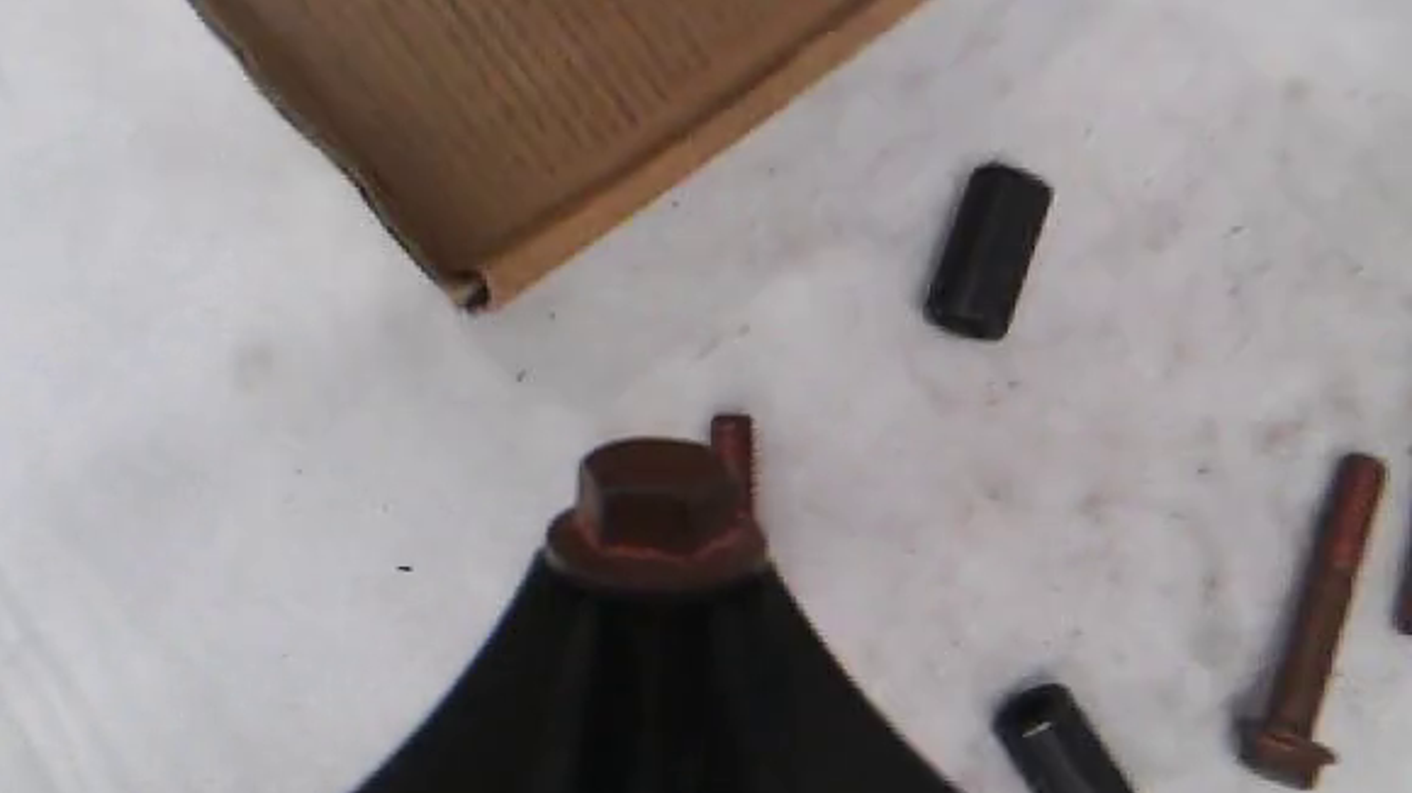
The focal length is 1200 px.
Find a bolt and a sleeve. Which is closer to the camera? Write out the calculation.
Bolt: at (658, 504), depth ~ 10.1 cm
Sleeve: at (992, 251), depth ~ 25.0 cm
Depths: 10.1 < 25.0
Closer: bolt
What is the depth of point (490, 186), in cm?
24.6
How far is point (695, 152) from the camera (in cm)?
21.6
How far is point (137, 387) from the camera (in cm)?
23.1
